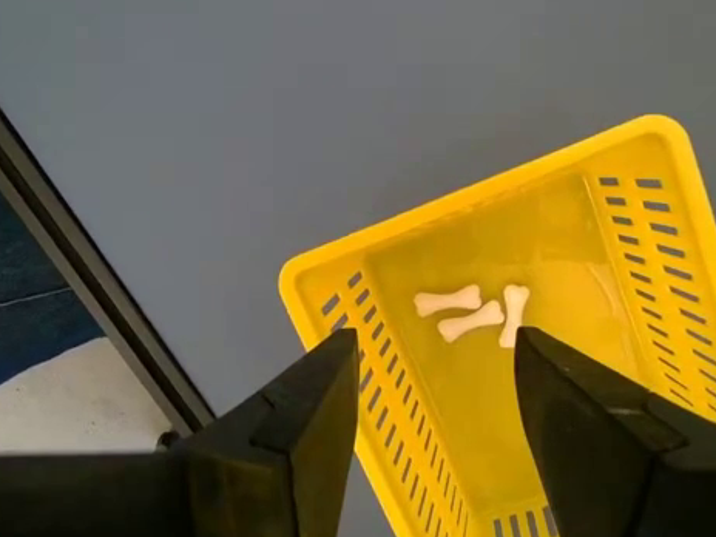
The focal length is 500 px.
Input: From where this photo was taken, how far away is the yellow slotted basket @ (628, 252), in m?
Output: 0.166 meters
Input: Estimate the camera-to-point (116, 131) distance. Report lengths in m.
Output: 0.202 meters
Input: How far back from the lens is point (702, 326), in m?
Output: 0.137 meters
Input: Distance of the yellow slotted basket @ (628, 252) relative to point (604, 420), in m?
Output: 0.118 meters
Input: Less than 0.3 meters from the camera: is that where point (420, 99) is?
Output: Yes
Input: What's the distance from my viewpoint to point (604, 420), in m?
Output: 0.068 meters
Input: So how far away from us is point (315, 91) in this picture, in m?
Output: 0.183 meters
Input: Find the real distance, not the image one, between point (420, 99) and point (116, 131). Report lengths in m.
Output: 0.119 meters
